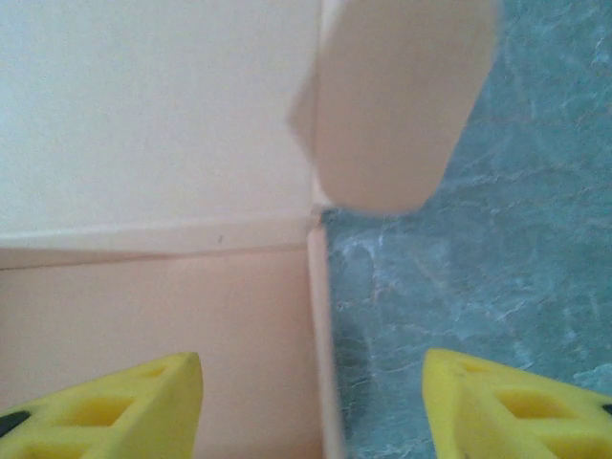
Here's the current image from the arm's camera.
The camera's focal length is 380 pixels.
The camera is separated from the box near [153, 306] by 16 cm.
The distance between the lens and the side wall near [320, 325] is 17 cm.
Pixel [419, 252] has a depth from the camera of 18 cm.
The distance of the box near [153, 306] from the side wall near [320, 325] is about 7 cm.
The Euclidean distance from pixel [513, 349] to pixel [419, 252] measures 6 cm.
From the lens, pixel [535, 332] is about 17 cm away.
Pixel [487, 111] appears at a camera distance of 20 cm.
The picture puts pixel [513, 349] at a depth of 17 cm.
